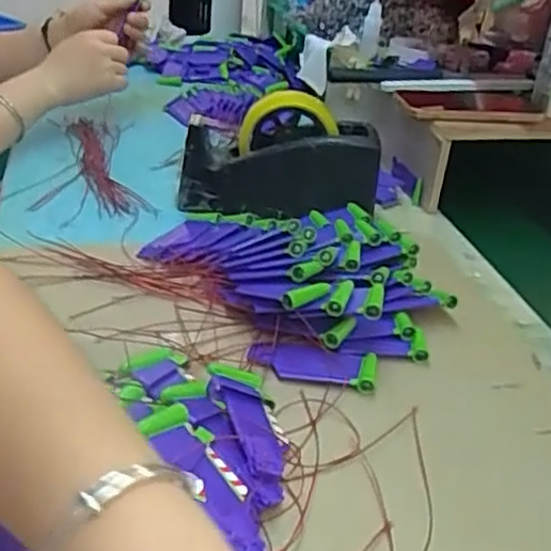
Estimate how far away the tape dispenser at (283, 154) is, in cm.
66.7
